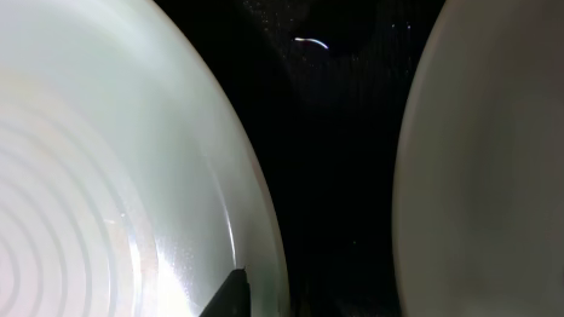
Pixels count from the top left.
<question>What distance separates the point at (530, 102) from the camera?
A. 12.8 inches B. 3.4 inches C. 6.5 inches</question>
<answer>B</answer>
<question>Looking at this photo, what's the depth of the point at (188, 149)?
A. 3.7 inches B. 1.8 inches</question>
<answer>A</answer>
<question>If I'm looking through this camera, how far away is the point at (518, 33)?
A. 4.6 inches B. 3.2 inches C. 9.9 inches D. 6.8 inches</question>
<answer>B</answer>
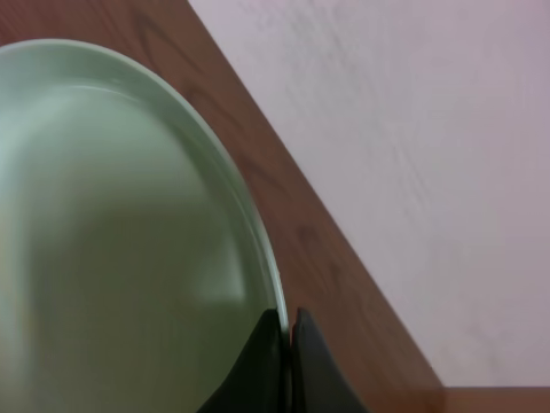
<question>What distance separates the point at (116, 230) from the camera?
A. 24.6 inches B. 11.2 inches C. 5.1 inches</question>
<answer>C</answer>
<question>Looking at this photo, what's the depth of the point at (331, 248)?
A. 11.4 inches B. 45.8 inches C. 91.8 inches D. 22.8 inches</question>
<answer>D</answer>
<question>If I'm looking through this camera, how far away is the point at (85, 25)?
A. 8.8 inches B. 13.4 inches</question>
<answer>B</answer>
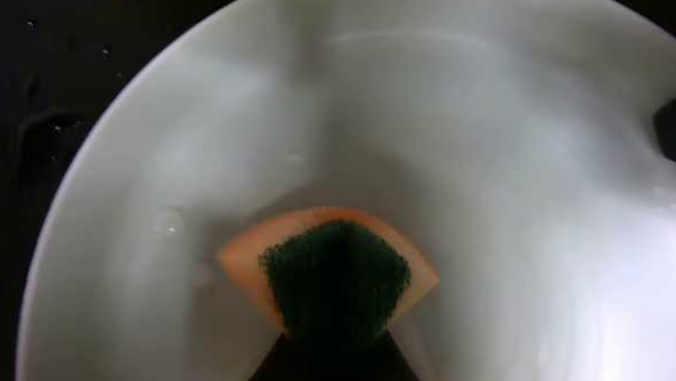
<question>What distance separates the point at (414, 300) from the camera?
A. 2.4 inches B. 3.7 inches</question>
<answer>B</answer>
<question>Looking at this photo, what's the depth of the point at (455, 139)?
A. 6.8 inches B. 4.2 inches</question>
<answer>B</answer>
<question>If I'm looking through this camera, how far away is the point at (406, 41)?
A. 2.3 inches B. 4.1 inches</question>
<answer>B</answer>
